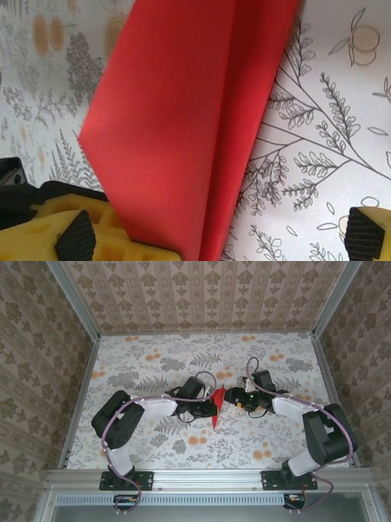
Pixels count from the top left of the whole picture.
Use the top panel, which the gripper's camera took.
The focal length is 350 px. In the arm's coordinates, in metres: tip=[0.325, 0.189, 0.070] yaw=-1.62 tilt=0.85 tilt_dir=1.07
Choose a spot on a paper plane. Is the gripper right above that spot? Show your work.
Paper plane: pixel (196, 93)
Spot straight below the gripper: (327, 171)
Offset right in the image: about -0.025 m
Offset up in the image: about 0.033 m
Image right, in the arm's axes = (cos(yaw), sin(yaw)) = (cos(-1.62), sin(-1.62)) = (-0.049, -0.999)
Image up, in the arm's axes = (-sin(yaw), cos(yaw)) = (0.999, -0.049)
Move = offset right * image right + offset up * image up = -0.025 * (-0.049, -0.999) + 0.033 * (0.999, -0.049) = (0.034, 0.023) m
New position = tip + move = (0.325, 0.189) + (0.034, 0.023) = (0.359, 0.212) m
Length of the move = sqrt(0.034^2 + 0.023^2) = 0.041 m
Lined up (within 0.02 m)? 0.041 >= 0.02, so no
